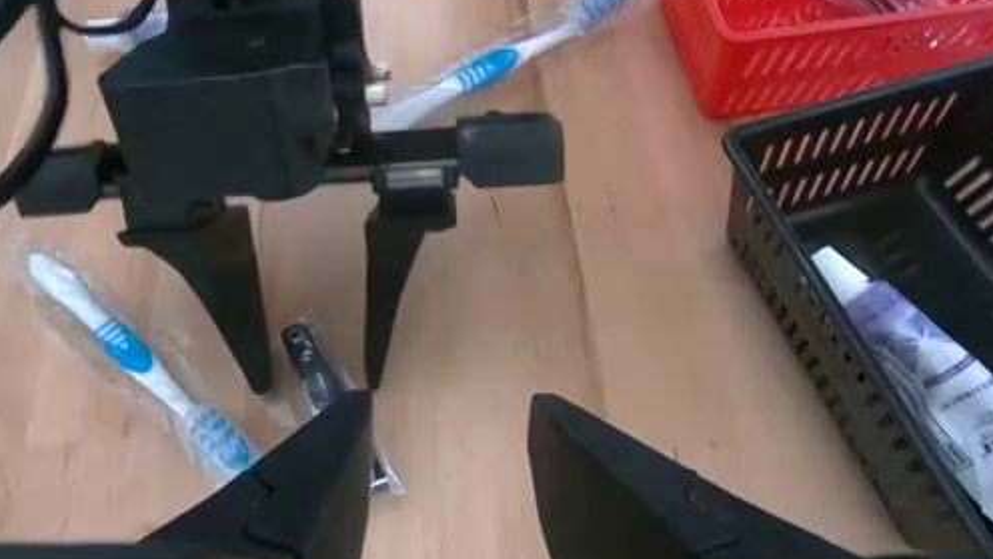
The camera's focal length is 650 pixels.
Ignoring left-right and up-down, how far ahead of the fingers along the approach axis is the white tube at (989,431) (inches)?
3.3 in ahead.
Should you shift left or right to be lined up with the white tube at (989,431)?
Hmm, right.
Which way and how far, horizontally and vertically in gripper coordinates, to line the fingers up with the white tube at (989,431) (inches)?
Shift 6.9 in to the right and 2.1 in down.
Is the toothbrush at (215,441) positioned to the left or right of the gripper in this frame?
Hmm, left.
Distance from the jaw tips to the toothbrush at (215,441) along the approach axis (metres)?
0.111 m.
